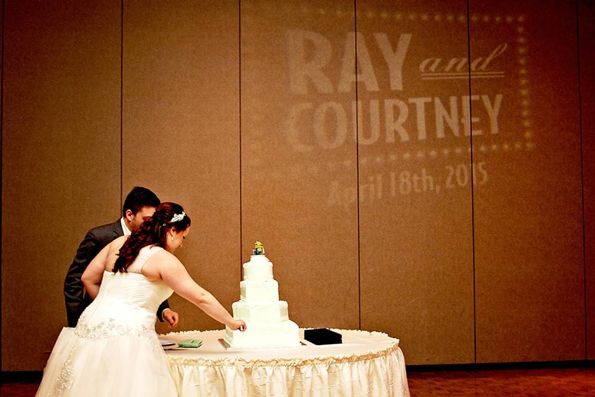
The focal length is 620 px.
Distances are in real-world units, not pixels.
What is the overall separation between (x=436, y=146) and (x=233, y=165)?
196 centimetres

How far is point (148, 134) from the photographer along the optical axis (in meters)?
5.73

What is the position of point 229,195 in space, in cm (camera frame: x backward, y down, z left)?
(-577, -3, 63)

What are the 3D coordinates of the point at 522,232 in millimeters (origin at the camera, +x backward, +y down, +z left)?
(-5984, 333, -2173)

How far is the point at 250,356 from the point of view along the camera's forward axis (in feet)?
9.75

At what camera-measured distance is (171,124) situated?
577cm

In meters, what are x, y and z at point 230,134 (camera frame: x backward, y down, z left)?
(-5.81, -0.60, 0.63)

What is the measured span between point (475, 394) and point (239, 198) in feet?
8.69

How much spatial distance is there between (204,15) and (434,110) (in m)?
2.38

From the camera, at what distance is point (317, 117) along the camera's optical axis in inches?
232

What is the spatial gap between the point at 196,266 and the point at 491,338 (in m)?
2.88

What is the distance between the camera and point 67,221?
564 cm

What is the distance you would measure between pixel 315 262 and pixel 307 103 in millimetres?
1506

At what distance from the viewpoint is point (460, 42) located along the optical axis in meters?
6.07

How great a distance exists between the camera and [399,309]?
19.2ft

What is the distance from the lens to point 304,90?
5.90 meters

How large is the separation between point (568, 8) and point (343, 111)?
2.50 metres

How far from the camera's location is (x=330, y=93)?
5922 millimetres
